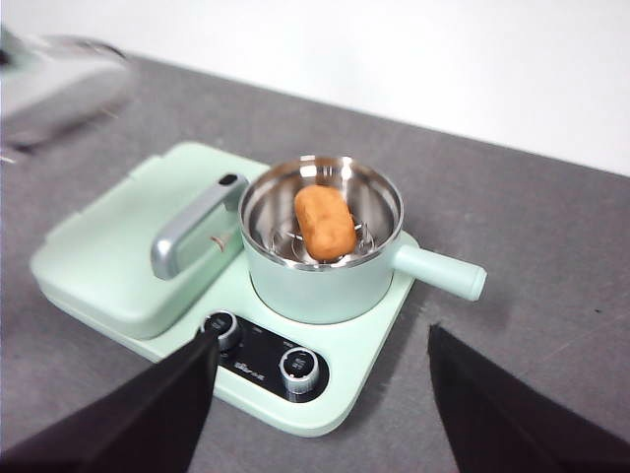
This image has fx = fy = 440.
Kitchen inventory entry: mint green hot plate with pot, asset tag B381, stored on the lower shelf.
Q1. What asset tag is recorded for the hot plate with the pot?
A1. The recorded asset tag is B381.

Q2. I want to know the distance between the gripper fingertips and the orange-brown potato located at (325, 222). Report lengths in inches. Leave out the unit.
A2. 11.3

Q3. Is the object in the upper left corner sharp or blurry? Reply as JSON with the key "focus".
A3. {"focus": "blurry"}

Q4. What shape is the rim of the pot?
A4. The rim of the pot is round.

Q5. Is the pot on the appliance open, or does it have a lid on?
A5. The pot is open, with no lid on it.

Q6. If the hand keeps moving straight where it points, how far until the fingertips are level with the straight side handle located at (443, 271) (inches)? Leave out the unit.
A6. 9.8

